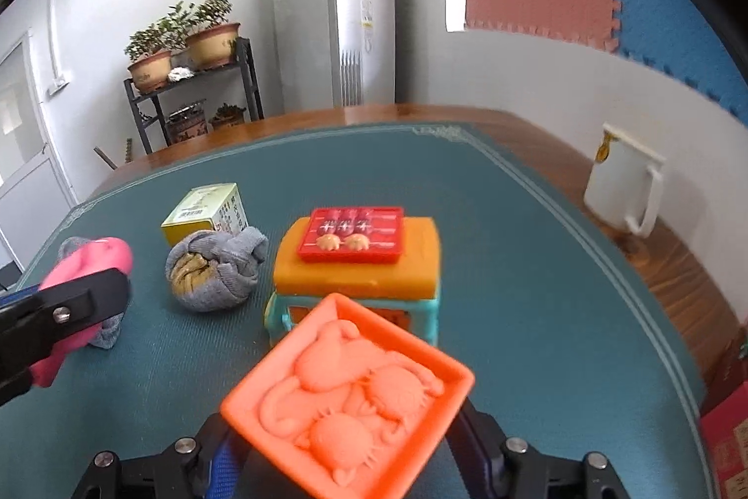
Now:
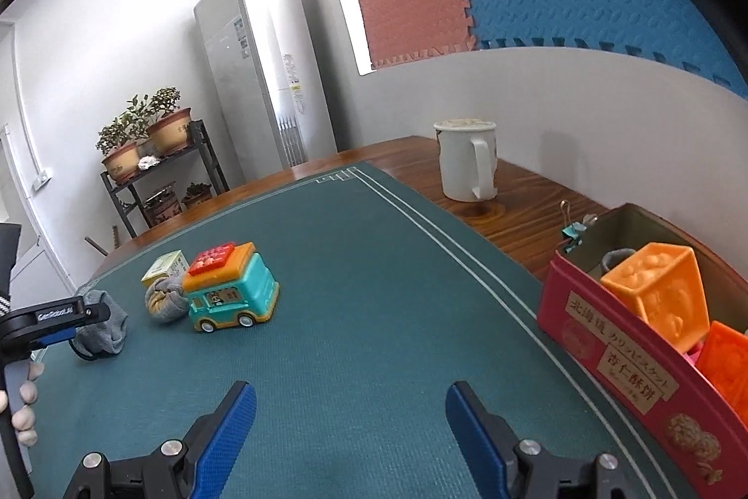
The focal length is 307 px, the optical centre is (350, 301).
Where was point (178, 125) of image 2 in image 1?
[223, 39]
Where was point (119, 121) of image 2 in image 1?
[156, 27]
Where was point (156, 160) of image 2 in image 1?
[190, 73]
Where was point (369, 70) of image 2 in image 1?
[461, 28]
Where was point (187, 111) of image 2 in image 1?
[235, 26]
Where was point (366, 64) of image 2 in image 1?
[458, 20]
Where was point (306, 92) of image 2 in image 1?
[377, 31]
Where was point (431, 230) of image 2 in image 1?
[596, 256]
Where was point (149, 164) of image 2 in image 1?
[180, 76]
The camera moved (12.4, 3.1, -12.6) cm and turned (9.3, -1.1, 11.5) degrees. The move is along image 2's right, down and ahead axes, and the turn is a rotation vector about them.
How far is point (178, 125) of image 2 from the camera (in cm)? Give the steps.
Same point in image 1: (223, 39)
Lens distortion: too large to triangulate
Depth ≈ 111.1 cm
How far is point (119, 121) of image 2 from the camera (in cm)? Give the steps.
Same point in image 1: (156, 27)
Lens distortion: too large to triangulate
Depth ≈ 101.1 cm
